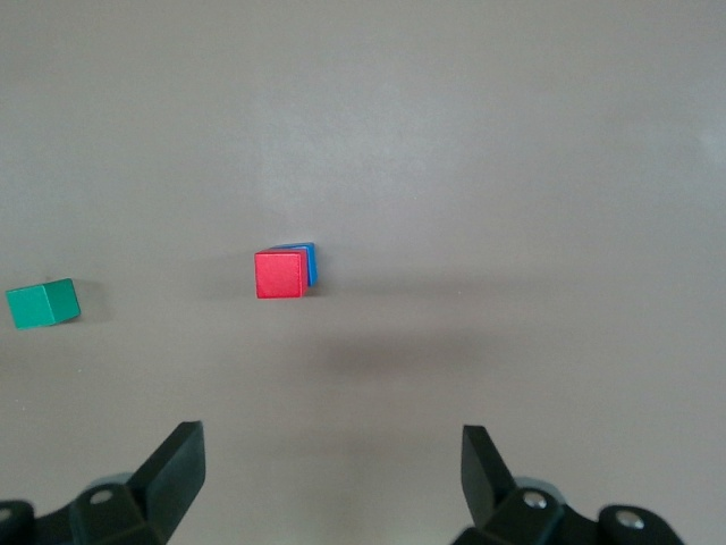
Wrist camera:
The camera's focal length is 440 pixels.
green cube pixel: x=44, y=302
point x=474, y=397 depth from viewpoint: 586mm.
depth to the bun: Not visible.
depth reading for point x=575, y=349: 574mm.
